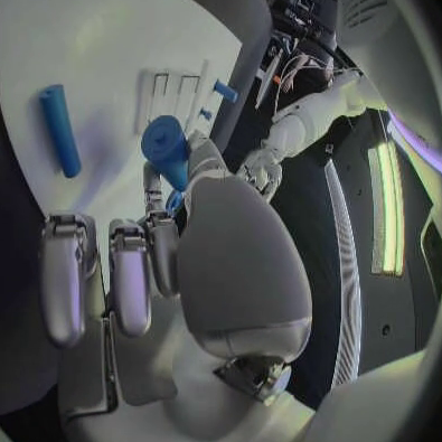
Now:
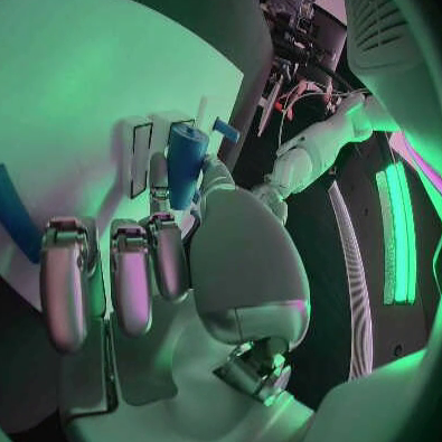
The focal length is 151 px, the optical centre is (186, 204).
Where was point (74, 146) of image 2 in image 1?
[109, 84]
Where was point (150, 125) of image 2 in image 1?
[166, 76]
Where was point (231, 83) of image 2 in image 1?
[230, 50]
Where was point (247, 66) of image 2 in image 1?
[246, 36]
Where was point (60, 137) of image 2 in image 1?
[101, 74]
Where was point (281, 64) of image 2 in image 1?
[281, 38]
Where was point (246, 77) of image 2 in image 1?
[245, 46]
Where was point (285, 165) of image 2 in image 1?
[280, 130]
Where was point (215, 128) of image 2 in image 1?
[215, 89]
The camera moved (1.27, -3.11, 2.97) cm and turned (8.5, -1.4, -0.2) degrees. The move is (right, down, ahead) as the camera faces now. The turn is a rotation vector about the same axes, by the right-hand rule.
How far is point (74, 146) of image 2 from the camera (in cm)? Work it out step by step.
Same point in image 1: (109, 84)
Lens distortion: too large to triangulate
Estimated depth ≈ 7.5 cm
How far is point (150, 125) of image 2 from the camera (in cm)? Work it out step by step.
Same point in image 1: (166, 76)
Lens distortion: too large to triangulate
Estimated depth ≈ 10.9 cm
